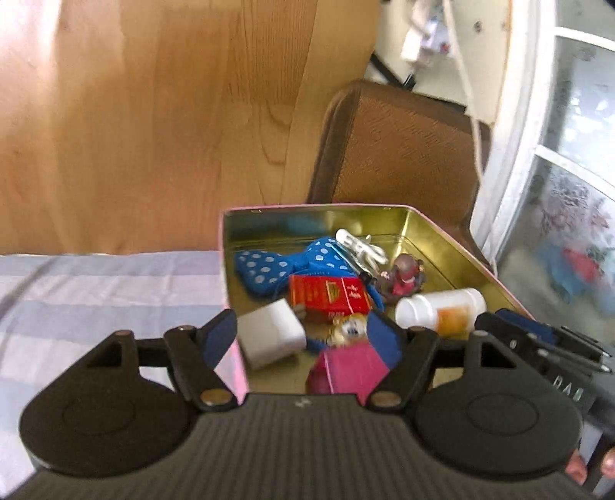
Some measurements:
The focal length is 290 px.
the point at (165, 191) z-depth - 33.7 centimeters
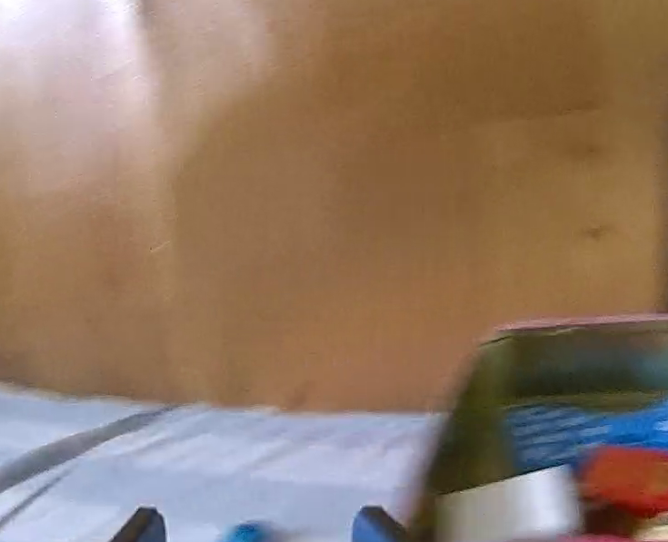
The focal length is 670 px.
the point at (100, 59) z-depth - 49.1 centimeters
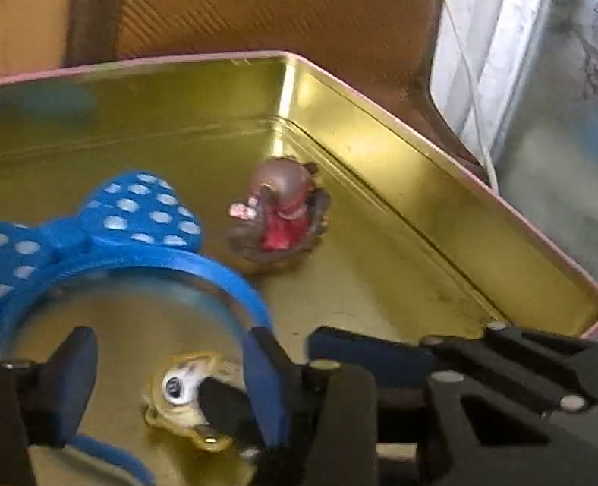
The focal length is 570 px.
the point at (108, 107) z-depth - 34.9 centimeters
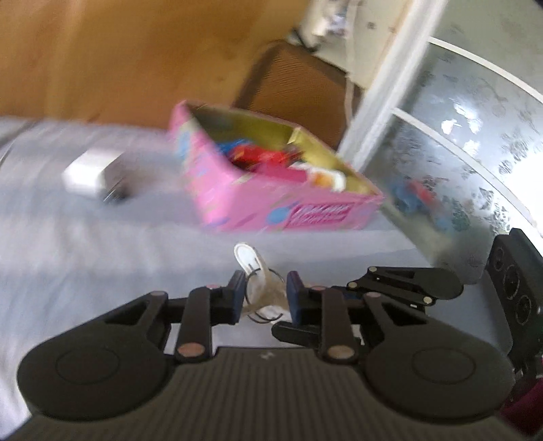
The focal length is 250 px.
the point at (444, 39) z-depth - 44.3 centimeters
